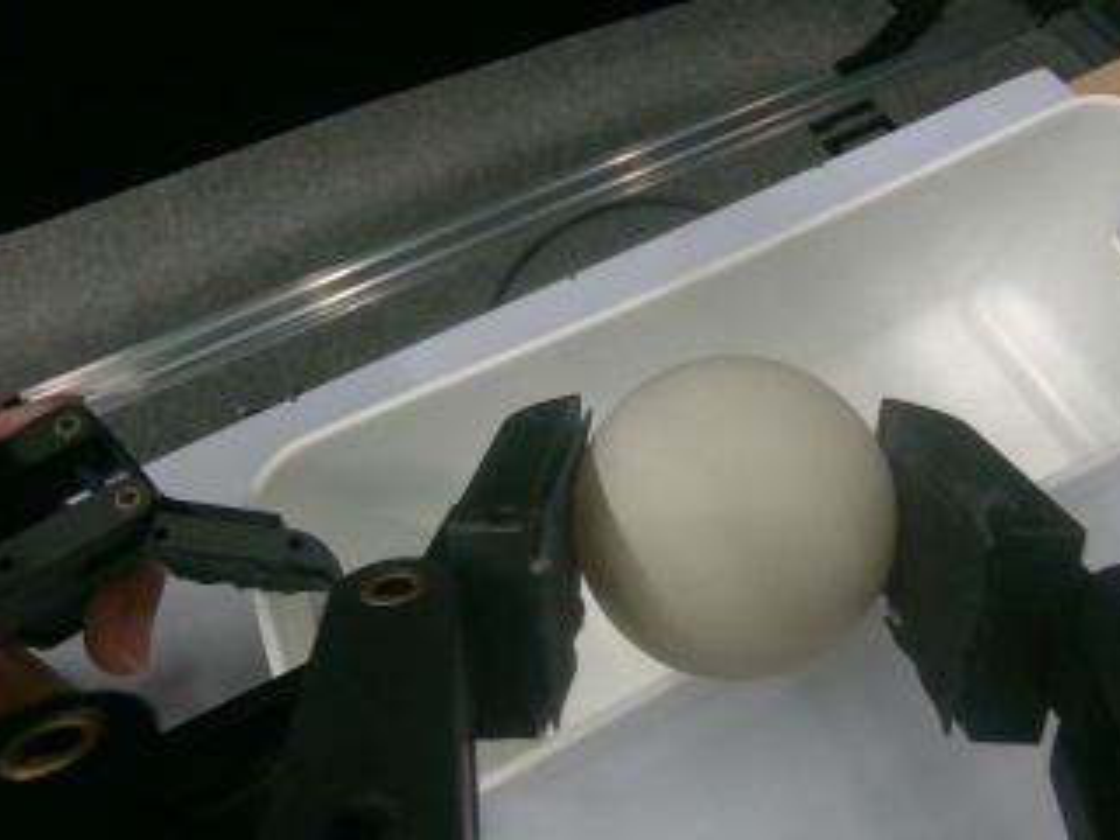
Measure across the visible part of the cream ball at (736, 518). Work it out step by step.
Actual span ≈ 3.9 cm
Edges: (736, 358), (736, 677)
Span in pixels = 677 - 358 = 319 px
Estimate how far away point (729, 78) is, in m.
1.307
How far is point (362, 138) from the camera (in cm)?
130.7
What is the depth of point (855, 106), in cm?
124.9
